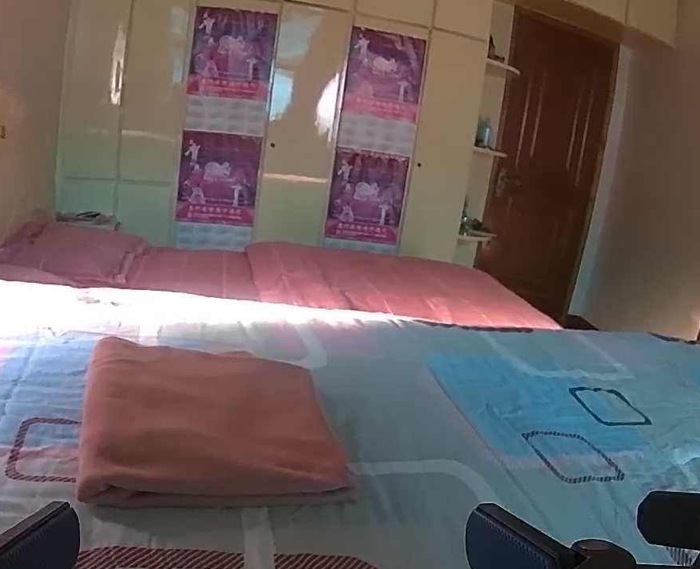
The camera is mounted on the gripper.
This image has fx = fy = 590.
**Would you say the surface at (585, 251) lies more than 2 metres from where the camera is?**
Yes.

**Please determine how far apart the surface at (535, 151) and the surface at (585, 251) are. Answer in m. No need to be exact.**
0.9 metres.

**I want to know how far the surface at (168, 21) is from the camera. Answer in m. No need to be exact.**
2.7 metres.

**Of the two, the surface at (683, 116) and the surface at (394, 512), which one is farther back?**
The surface at (683, 116).

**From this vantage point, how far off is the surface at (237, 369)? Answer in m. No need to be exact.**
0.7 metres.

